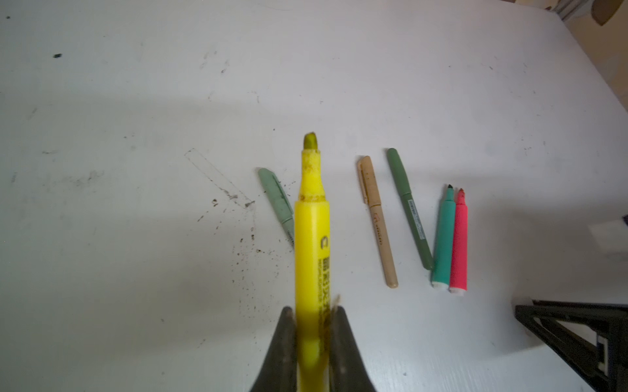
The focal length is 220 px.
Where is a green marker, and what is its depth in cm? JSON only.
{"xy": [441, 272], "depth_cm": 22.7}
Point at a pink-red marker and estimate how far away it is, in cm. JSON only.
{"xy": [459, 255], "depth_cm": 23.8}
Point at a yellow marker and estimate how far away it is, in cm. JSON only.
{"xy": [312, 206], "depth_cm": 7.5}
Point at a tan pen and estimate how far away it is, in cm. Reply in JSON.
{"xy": [365, 165], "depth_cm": 25.3}
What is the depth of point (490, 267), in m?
0.253
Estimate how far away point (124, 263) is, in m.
0.181
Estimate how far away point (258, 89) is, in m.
0.272
